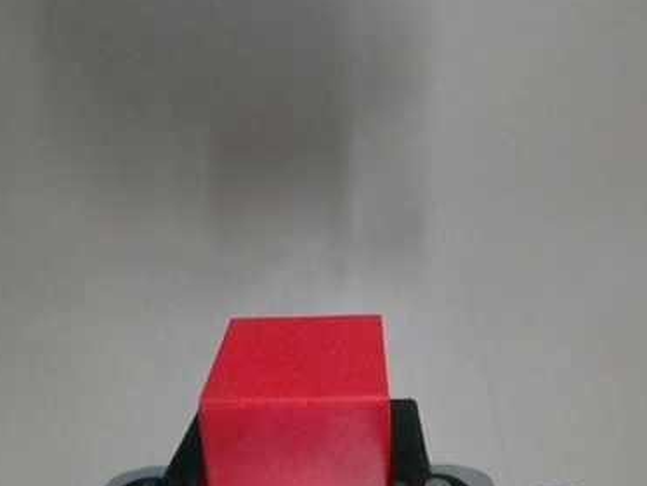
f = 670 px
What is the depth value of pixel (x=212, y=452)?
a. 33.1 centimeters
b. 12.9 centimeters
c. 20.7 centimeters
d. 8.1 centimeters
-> b. 12.9 centimeters
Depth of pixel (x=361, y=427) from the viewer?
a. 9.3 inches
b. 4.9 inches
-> b. 4.9 inches
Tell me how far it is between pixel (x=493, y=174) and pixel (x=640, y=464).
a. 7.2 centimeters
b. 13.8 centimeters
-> b. 13.8 centimeters
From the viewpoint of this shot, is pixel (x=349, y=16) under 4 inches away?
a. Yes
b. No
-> b. No
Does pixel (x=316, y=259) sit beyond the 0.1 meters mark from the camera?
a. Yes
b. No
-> a. Yes
